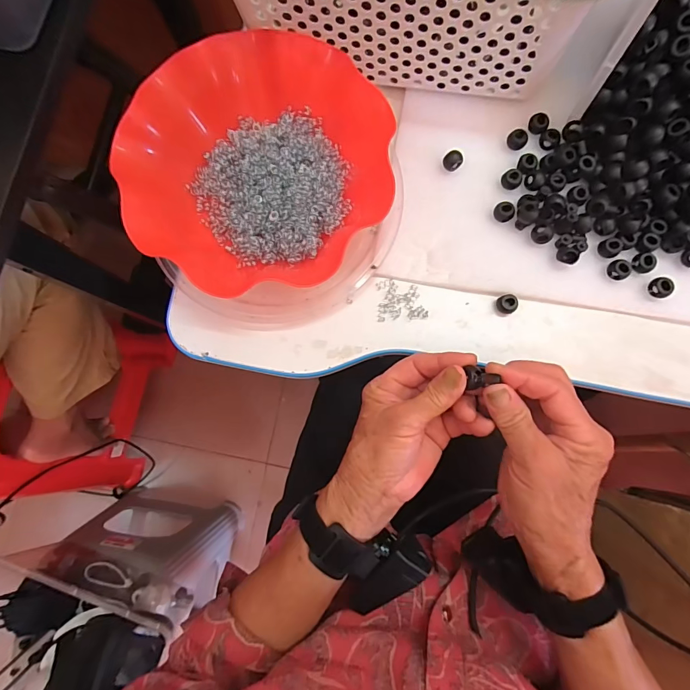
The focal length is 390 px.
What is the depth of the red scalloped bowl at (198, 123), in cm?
34.8
